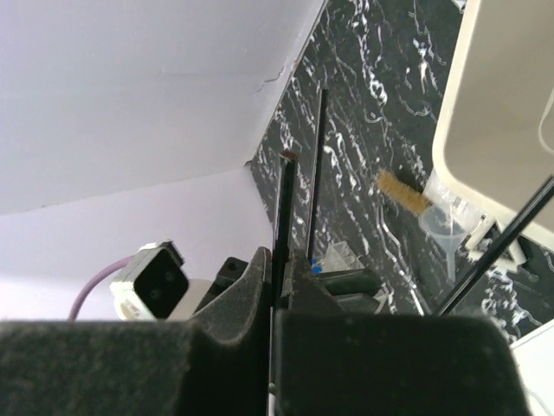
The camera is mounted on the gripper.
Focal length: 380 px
So how much further back is the surface at (137, 145) than the surface at (441, 25), then? I need it in inches. Format: JSON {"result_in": 17}
What depth does the camera see the surface at (436, 159) at? I need it in inches. Format: JSON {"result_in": 11}
Which is more close to camera, the surface at (231, 139) or the surface at (55, 93)? Format: JSON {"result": "surface at (55, 93)"}
How far is the surface at (47, 132) from me, looking through this camera? I need it in inches. Format: JSON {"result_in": 28}
